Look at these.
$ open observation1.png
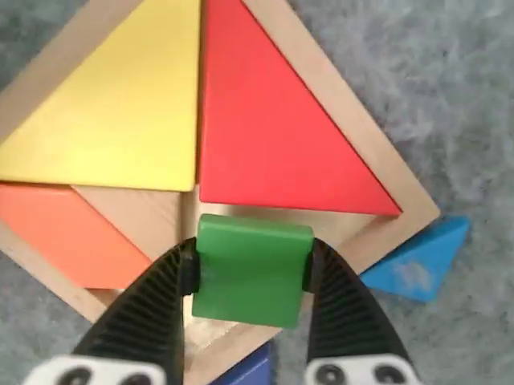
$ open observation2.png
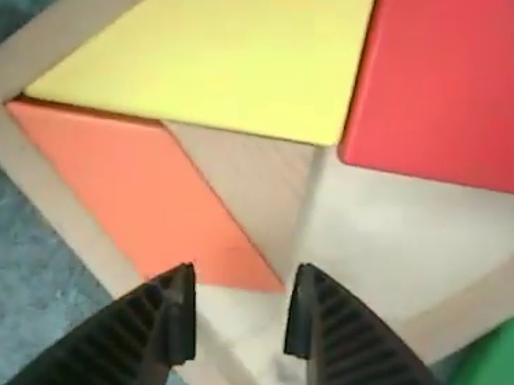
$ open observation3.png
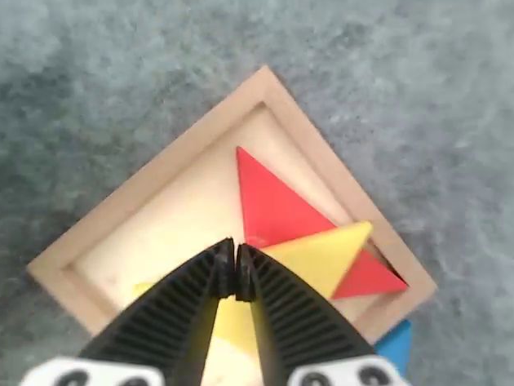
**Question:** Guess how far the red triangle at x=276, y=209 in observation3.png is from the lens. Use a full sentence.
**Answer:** Relative to the camera, the red triangle at x=276, y=209 in observation3.png sits at a depth of 0.154 m.

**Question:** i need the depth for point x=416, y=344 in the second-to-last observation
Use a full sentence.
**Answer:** The camera's distance to point x=416, y=344 in the second-to-last observation comes out to 0.159 m.

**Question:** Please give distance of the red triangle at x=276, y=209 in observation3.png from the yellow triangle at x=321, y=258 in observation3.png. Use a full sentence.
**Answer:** A straight line from the red triangle at x=276, y=209 in observation3.png to the yellow triangle at x=321, y=258 in observation3.png would be 0.027 m long.

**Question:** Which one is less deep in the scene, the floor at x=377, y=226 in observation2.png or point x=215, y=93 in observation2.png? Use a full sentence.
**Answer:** Of the floor at x=377, y=226 in observation2.png and point x=215, y=93 in observation2.png, the camera is closer to point x=215, y=93 in observation2.png.

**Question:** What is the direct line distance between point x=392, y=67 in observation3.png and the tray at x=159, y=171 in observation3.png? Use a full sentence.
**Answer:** A straight line from point x=392, y=67 in observation3.png to the tray at x=159, y=171 in observation3.png would be 0.107 m long.

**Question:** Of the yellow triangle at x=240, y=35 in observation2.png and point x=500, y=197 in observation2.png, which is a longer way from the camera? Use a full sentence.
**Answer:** Between the yellow triangle at x=240, y=35 in observation2.png and point x=500, y=197 in observation2.png, the greater distance from the camera belongs to point x=500, y=197 in observation2.png.

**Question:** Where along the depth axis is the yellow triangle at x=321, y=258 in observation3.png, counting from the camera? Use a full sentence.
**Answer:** The depth of the yellow triangle at x=321, y=258 in observation3.png is 0.147 m.

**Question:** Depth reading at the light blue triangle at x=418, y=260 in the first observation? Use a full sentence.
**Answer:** The z-distance from the camera to the light blue triangle at x=418, y=260 in the first observation is 0.135 m.

